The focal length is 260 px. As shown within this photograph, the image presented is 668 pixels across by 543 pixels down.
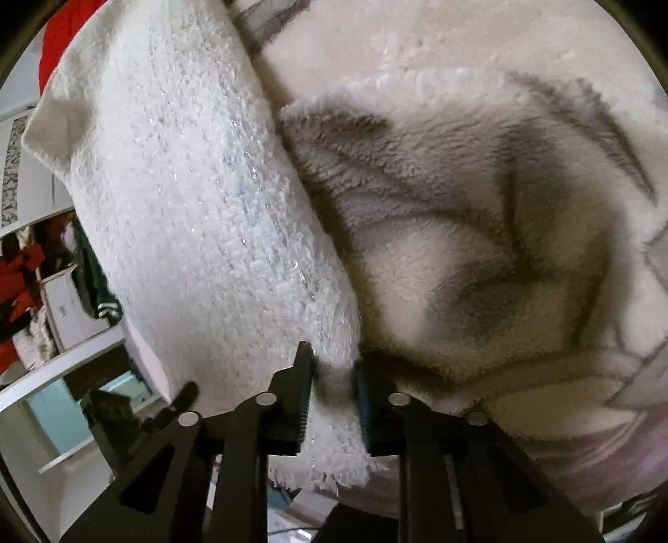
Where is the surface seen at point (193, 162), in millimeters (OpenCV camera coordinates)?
(-64, -58, 100)

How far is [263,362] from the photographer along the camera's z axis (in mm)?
132

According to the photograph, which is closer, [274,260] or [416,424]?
[416,424]

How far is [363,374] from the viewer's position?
0.300 ft

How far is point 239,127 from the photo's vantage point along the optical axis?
8.3 centimetres

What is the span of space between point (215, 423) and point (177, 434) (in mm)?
13

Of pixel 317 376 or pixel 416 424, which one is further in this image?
pixel 317 376

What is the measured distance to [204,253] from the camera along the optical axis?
12.1 cm

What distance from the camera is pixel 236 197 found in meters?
0.095

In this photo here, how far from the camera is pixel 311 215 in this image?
3.63 inches

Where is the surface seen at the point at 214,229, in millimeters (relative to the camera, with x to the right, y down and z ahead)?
(-53, -26, 109)

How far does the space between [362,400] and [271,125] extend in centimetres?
10.3

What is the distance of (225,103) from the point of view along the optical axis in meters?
0.081

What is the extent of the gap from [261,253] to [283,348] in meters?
0.046

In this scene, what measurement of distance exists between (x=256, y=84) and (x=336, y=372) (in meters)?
0.124

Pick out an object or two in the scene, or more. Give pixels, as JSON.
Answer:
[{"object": "white fluffy garment", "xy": [201, 201]}]

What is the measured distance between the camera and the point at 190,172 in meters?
0.104
